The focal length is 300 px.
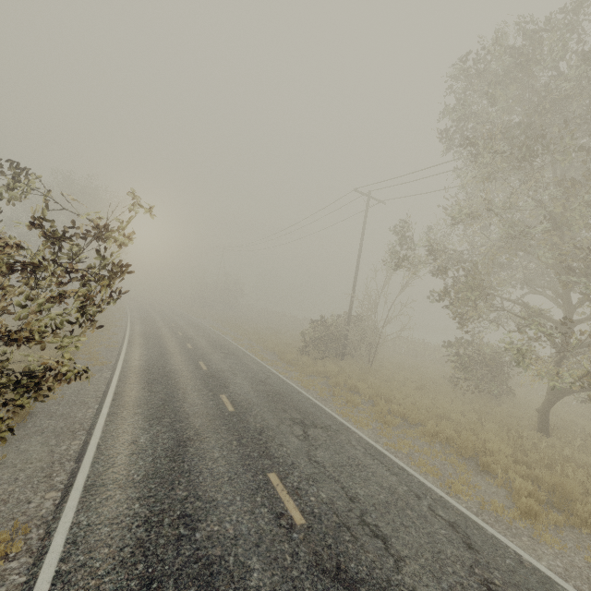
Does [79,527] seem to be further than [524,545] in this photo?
No

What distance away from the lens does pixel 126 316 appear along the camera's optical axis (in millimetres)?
31734

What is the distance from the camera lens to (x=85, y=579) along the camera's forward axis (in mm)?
3904

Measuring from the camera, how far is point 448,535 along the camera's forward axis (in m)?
5.41

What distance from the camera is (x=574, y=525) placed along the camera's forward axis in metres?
6.42

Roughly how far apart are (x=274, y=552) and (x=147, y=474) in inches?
125

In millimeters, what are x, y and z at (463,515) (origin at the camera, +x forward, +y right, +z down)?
(6062, 3439, 4518)

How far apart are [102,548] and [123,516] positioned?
1.98 feet

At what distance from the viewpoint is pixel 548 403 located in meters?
10.9

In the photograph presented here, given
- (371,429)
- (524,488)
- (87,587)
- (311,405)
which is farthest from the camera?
(311,405)

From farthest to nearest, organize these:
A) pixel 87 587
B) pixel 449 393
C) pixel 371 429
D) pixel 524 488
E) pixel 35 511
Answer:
pixel 449 393 → pixel 371 429 → pixel 524 488 → pixel 35 511 → pixel 87 587

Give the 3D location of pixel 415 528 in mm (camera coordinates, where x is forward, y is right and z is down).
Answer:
(5441, 2202, 4294)

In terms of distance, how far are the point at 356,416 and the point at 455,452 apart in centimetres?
335

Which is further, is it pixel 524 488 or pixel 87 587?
pixel 524 488

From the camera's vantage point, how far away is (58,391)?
10.2 metres

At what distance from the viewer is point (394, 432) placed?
33.4ft

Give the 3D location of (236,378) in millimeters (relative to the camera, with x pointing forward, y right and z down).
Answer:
(13383, -2656, 3743)

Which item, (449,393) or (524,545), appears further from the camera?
(449,393)

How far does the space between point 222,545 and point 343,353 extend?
53.9ft

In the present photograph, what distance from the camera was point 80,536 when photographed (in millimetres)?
4555

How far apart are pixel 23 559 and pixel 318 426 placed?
695 cm

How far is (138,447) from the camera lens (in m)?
7.06
